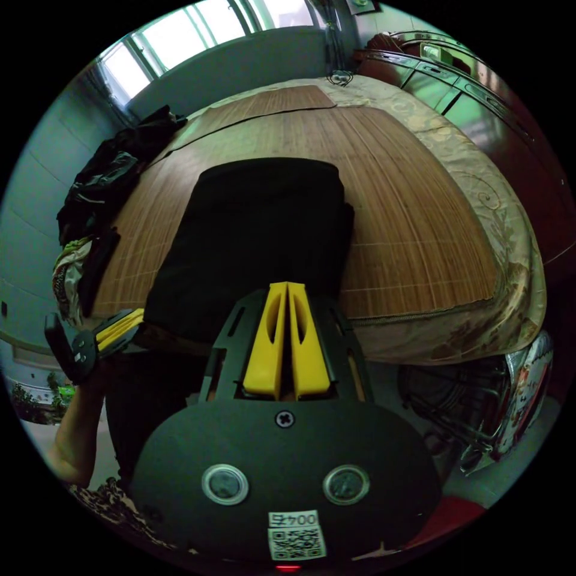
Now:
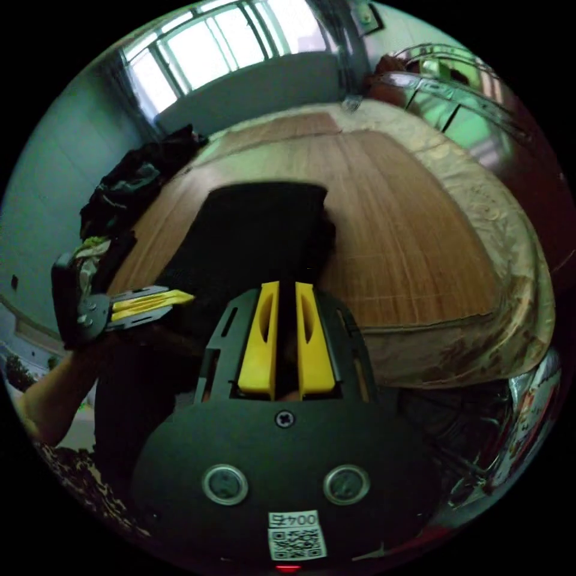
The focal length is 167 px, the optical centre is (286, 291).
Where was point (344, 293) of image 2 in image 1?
[369, 282]
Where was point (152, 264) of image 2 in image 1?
[143, 261]
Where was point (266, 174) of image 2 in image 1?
[262, 152]
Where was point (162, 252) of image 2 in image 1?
[153, 247]
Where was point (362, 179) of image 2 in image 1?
[368, 159]
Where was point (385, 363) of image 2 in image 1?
[404, 345]
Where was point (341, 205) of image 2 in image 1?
[352, 186]
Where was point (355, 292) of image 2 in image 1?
[379, 280]
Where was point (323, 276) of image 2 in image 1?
[347, 264]
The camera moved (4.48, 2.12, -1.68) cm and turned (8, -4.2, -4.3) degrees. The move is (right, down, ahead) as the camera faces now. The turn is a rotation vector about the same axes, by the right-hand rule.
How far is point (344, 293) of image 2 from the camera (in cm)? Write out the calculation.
In image 1: (369, 282)
Lens distortion: too large to triangulate
Depth by eye ≈ 20.2 cm
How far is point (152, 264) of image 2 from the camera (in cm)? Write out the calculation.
In image 1: (143, 261)
Lens distortion: too large to triangulate
Depth by eye ≈ 35.4 cm
